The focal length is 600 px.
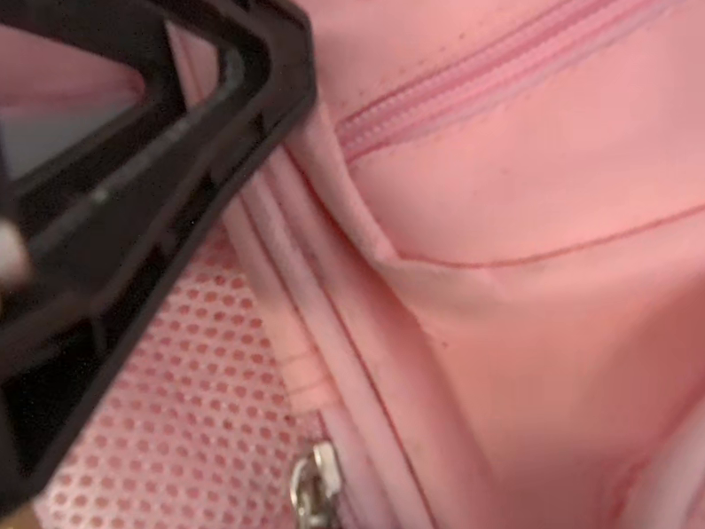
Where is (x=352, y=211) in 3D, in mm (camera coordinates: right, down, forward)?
(-1, -9, 111)

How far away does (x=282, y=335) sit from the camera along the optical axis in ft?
0.384

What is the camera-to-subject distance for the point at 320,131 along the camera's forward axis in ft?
0.350

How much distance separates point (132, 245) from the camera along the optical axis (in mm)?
69

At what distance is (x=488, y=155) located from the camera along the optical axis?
0.341 ft

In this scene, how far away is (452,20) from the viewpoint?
104 mm

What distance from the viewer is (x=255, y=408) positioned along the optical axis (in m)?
0.118

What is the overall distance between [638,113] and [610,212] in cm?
1.4

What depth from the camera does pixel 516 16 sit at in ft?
0.331

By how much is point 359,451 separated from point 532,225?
0.051 meters

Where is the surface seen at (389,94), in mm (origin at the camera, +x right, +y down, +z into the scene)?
(6, -28, 108)

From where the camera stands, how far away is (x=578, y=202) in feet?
0.325

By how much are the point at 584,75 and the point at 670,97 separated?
0.012 metres

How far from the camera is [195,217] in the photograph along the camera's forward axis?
0.085m

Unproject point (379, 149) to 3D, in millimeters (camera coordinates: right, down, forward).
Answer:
(4, -20, 111)
